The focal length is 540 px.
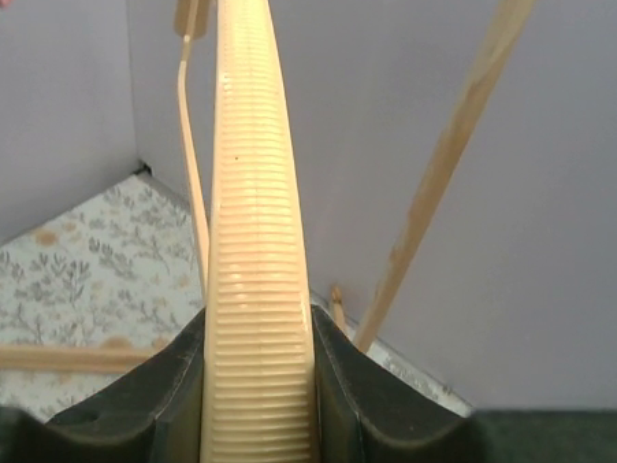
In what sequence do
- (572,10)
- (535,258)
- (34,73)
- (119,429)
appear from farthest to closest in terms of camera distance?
(34,73), (535,258), (572,10), (119,429)

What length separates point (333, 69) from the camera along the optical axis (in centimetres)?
60.3

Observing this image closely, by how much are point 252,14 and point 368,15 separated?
44.4cm

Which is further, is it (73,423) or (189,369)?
(189,369)

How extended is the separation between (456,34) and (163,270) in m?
0.481

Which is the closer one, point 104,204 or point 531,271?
point 531,271

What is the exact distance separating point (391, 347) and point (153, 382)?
67.7cm

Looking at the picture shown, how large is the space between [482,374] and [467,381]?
0.091ft

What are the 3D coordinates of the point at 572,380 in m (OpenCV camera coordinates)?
(0.285, 0.161, 0.595)

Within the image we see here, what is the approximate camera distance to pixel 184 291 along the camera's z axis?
0.731 metres

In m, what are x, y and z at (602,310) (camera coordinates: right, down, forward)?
(0.285, 0.077, 0.539)

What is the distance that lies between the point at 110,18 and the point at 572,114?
59.7 centimetres

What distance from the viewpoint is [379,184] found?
0.636 metres

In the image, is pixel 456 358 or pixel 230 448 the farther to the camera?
pixel 456 358

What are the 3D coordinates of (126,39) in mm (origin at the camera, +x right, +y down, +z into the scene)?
(-267, -282, 776)

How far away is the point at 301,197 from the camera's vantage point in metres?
0.728

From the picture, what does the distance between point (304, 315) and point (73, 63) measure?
74.0 cm

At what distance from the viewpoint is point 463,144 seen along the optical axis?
42.2cm

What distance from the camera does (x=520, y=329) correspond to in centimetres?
60.6

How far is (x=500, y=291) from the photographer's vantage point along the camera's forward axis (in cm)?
60.1

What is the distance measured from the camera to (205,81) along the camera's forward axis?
28.70 inches

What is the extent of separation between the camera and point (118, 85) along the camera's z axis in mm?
808

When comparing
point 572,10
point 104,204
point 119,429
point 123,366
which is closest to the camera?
point 119,429
